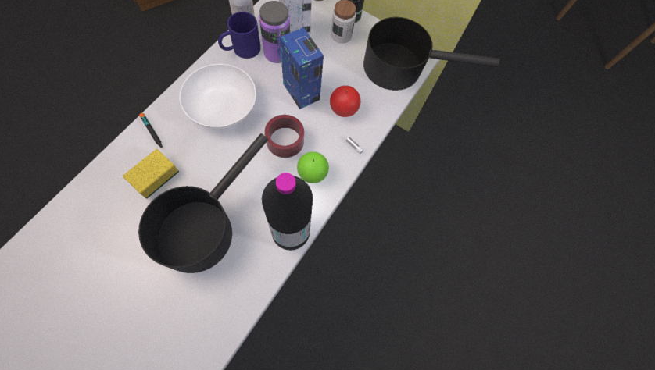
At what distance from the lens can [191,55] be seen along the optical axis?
5.891 ft

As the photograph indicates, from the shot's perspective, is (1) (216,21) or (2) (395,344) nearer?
(2) (395,344)

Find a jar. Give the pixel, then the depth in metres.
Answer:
(343, 21), 0.974 metres

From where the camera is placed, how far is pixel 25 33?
69.84 inches

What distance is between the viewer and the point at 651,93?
190.5cm

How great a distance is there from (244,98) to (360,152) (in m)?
0.334

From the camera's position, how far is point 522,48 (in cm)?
195.7

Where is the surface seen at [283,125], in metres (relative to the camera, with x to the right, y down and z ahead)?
(-0.112, -0.152, 0.930)

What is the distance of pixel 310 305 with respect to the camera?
1.410 m

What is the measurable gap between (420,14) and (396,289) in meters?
1.004

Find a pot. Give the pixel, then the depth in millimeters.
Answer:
(405,52), 1054 millimeters

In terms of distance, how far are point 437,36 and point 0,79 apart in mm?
1911

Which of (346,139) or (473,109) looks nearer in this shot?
(346,139)

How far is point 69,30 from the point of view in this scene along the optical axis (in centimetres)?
180.0

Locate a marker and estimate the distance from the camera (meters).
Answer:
[151, 129], 0.901 meters

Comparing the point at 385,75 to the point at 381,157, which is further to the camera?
the point at 381,157

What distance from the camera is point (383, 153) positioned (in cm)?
167.0

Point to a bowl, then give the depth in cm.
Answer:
[217, 96], 95.9 cm

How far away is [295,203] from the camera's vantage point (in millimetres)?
589

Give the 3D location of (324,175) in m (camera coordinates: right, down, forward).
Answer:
(-0.006, -0.023, 0.853)

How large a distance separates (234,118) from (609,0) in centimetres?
241.4
